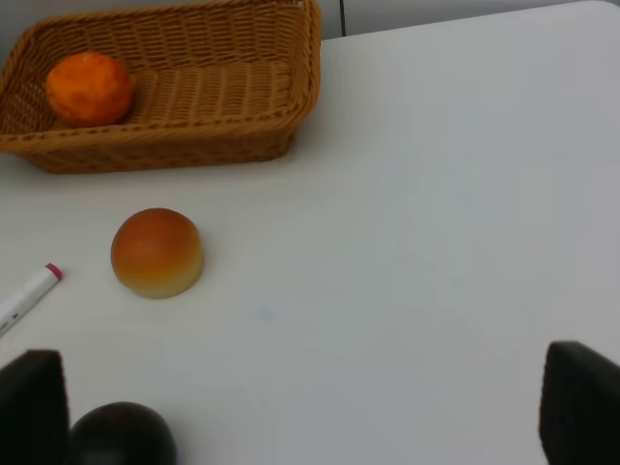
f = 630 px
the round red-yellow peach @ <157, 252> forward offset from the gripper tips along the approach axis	29.5 centimetres.
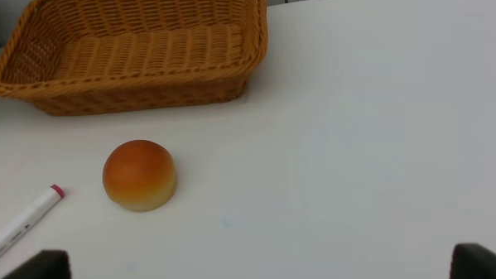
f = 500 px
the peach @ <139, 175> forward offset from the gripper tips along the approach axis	29.4 centimetres.
